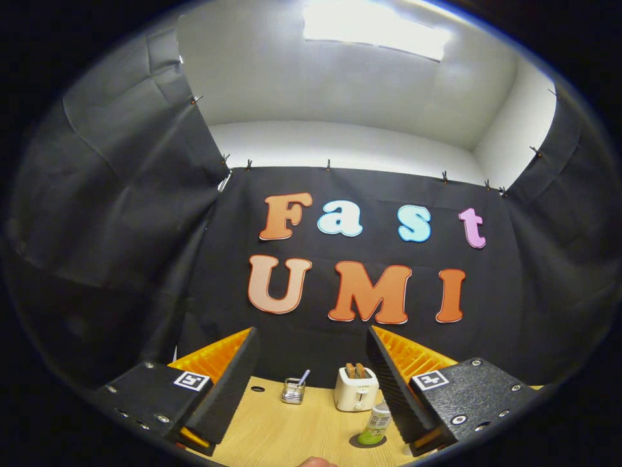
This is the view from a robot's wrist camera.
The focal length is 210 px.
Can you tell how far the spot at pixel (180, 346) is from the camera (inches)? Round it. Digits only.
28
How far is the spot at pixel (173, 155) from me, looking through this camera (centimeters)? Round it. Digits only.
74
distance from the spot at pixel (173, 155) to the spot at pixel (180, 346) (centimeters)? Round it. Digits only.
99
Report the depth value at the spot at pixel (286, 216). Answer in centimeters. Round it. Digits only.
106
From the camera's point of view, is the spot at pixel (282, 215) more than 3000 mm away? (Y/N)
N.
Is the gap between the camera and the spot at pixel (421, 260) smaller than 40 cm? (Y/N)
N.
